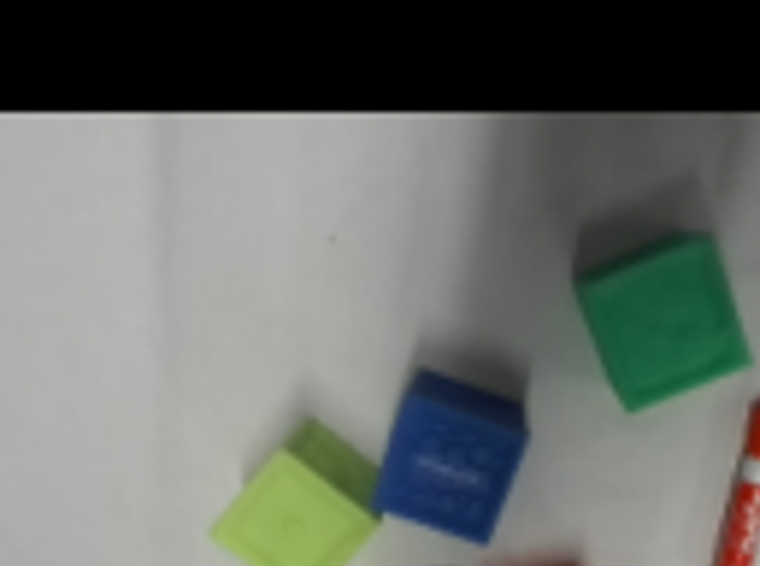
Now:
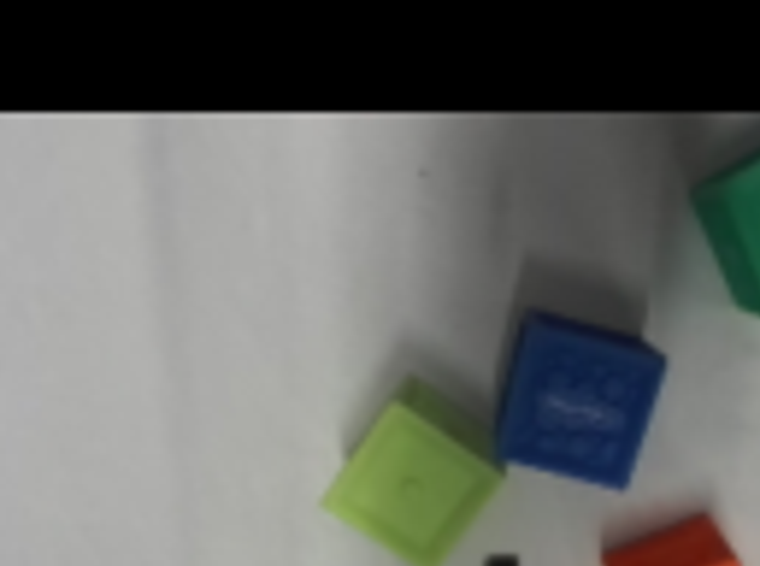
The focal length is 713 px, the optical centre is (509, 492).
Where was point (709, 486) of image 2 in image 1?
[579, 540]
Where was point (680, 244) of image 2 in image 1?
[562, 326]
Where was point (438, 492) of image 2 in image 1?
[318, 532]
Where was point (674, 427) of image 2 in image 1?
[549, 486]
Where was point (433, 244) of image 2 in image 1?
[337, 304]
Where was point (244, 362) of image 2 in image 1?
[155, 392]
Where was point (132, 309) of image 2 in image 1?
[51, 334]
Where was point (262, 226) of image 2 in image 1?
[179, 272]
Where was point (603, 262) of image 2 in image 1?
[493, 335]
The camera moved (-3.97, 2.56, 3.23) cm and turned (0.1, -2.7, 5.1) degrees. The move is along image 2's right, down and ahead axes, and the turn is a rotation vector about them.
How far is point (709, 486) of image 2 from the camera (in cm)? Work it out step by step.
Same point in image 1: (579, 540)
Lens distortion: small
With the camera's turn undone = (579, 540) rotated by (-0.1, 2.7, -5.1) degrees = (617, 534)
Disparity in x = 617 - 709 = -92 px
Pixels from centre = 617 - 509 = 108 px
Depth = (focal length * move right - pixels from centre * move ahead) / disparity = (713 * (-3.97) - 108 * 3.23) / (-92) = (-2830.61 - 348.84) / (-92) = -3179.45 / (-92) = 34.6 cm
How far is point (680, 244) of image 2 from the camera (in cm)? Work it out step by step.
Same point in image 1: (562, 326)
Lens distortion: small
With the camera's turn undone = (562, 326) rotated by (-0.1, 2.7, -5.1) degrees = (581, 321)
Disparity in x = 581 - 680 = -99 px
Pixels from centre = 581 - 509 = 72 px
Depth = (focal length * move right - pixels from centre * move ahead) / disparity = (713 * (-3.97) - 72 * 3.23) / (-99) = (-2830.61 - 232.56) / (-99) = -3063.17 / (-99) = 30.9 cm
